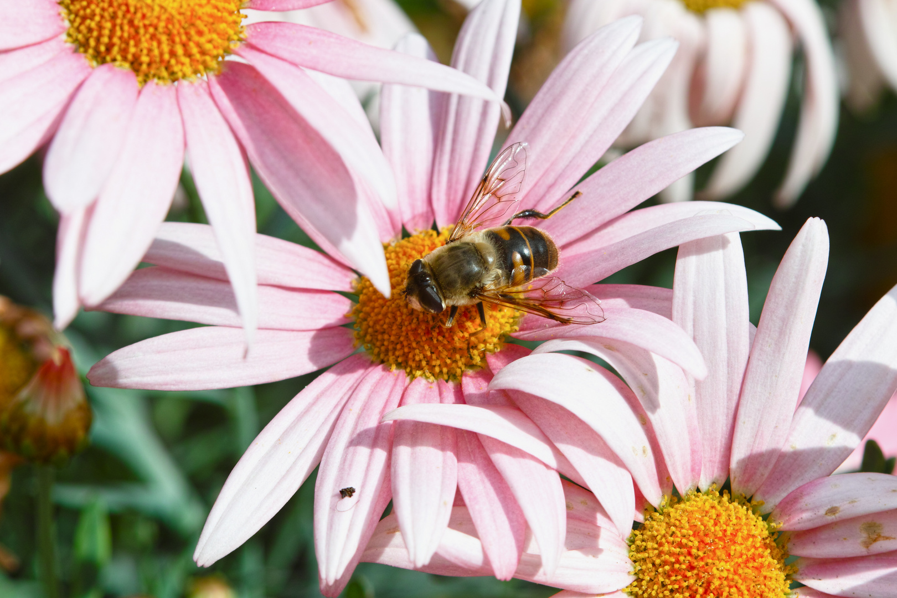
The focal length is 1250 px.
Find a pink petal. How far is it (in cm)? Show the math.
Position in the image: (778, 357)
Opposite edges: (743, 492), (816, 218)
Span in the image = √((816 − 743)² + (492 − 218)²) = 284 px
Real span ≈ 2.4 cm
Distance from the camera = focal length × real span ÷ span in the image = 1250 × 2.4 ÷ 284 = 10.6 cm
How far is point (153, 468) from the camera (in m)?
0.151
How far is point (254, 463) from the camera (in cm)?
10.5
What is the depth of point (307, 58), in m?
0.105
